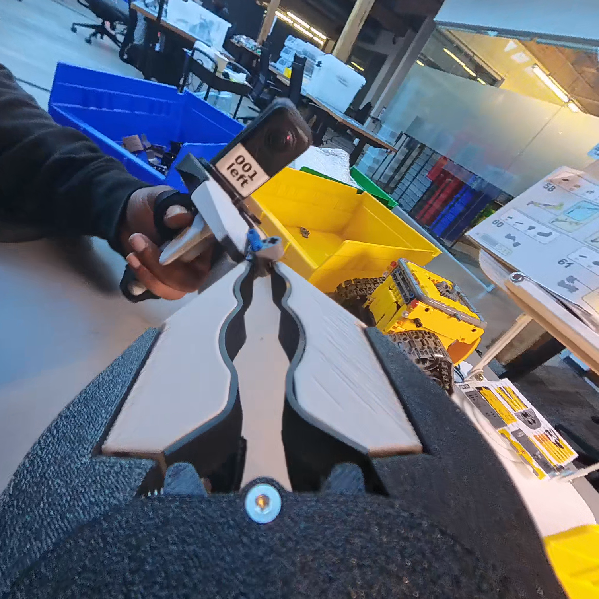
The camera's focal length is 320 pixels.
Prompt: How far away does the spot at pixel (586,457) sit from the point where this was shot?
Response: Roughly 180.0 cm from the viewpoint.

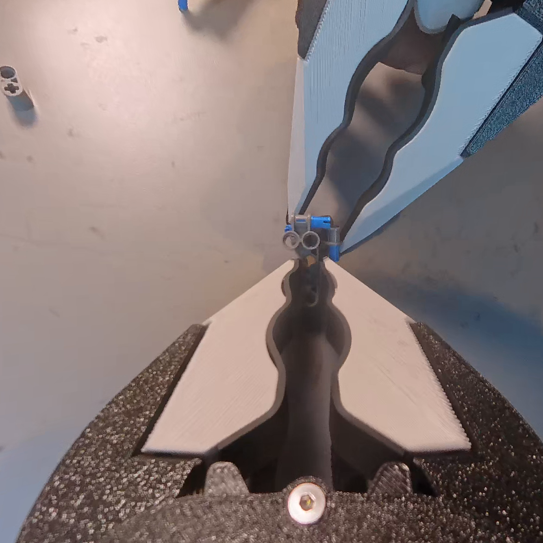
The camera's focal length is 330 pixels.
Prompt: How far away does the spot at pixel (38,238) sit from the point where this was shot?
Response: Roughly 14.8 cm from the viewpoint.

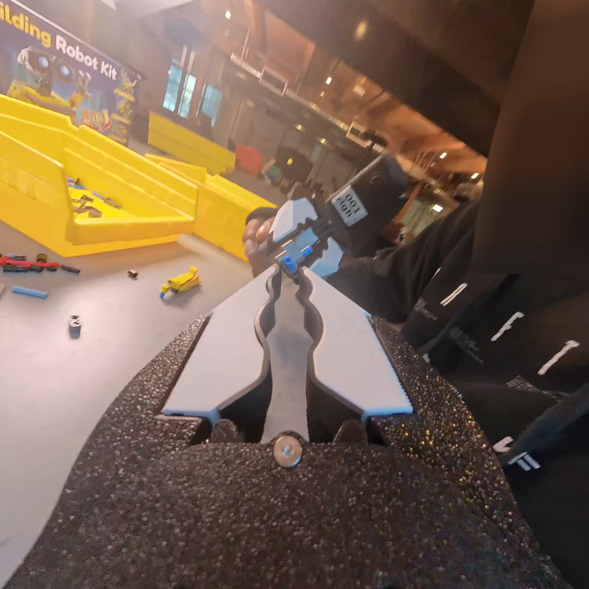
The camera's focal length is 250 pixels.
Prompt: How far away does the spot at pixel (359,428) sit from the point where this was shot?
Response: Roughly 5.9 cm from the viewpoint.

